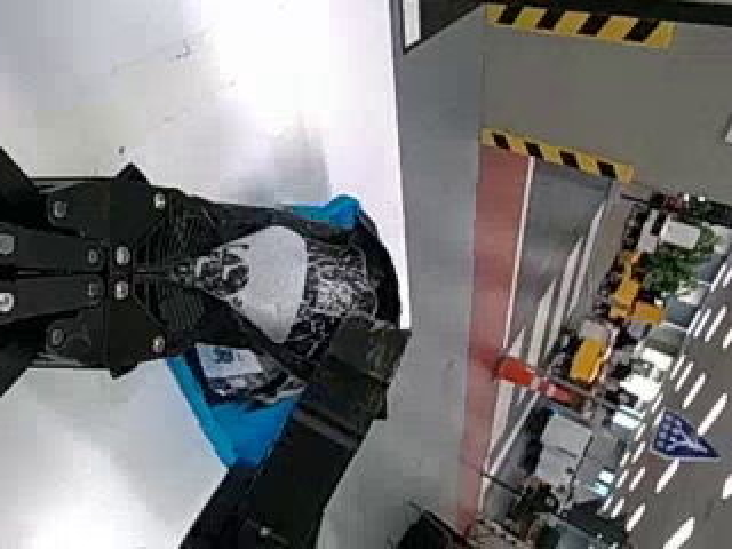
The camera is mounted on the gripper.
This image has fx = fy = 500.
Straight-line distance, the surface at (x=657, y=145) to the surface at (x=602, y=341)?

655.5cm

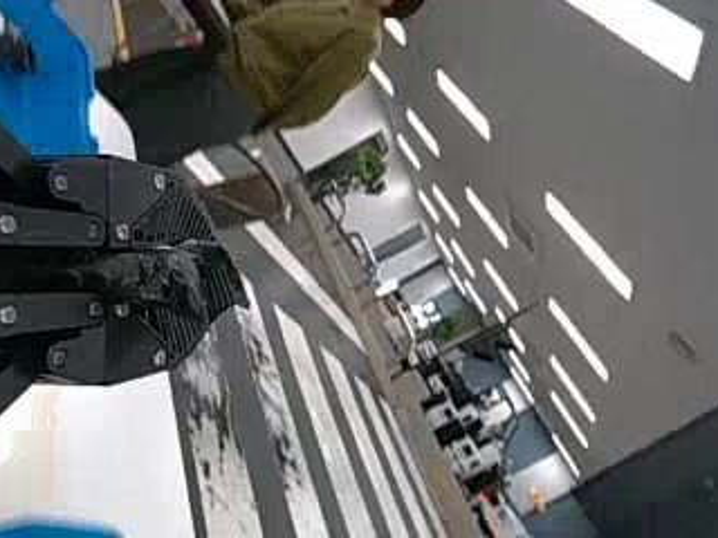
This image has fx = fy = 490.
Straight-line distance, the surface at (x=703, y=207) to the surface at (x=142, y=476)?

318.6cm

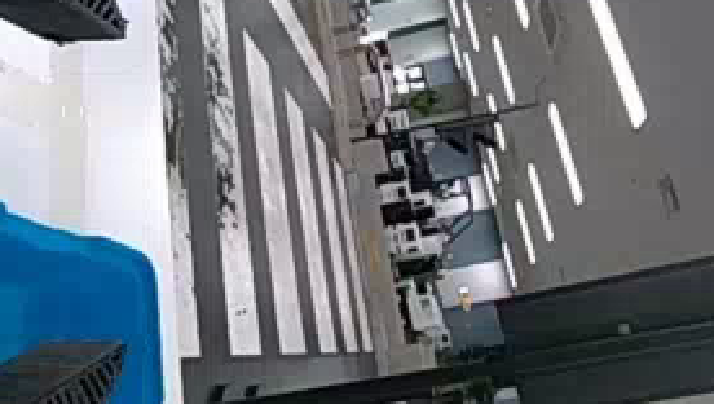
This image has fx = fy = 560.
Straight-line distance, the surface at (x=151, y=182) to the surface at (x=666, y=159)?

426.6cm

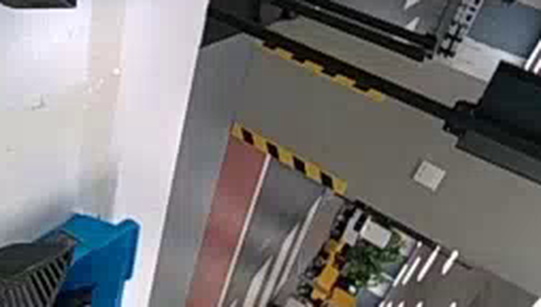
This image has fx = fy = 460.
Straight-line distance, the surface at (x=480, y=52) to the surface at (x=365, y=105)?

1014.3cm

